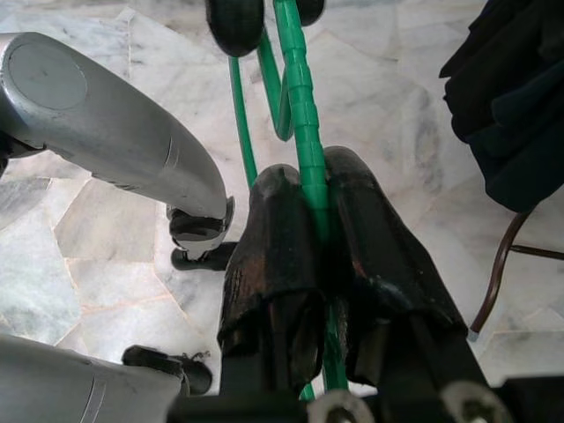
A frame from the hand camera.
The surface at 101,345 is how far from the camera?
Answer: 75.8 centimeters
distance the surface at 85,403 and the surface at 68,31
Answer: 125.3 centimeters
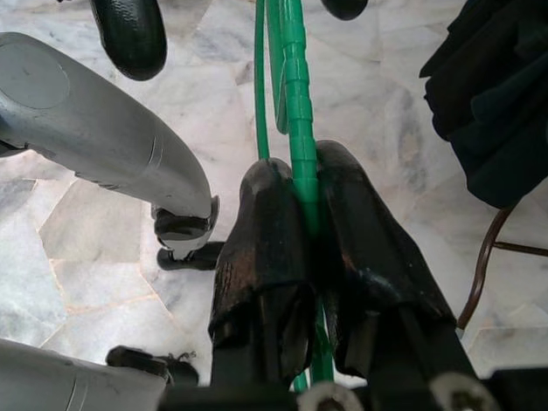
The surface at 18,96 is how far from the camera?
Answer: 24.9 centimeters
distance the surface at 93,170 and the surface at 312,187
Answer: 29.0 centimeters
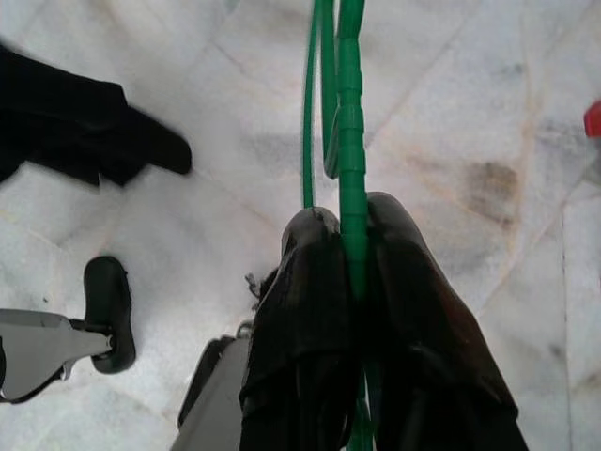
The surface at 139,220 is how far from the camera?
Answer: 61.7 centimeters
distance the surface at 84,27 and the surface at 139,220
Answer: 33.2 centimeters
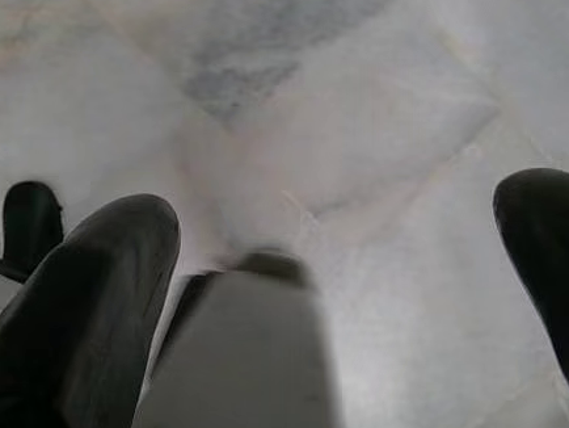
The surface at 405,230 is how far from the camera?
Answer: 64.1 centimeters
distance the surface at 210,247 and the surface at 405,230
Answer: 23.5 centimeters
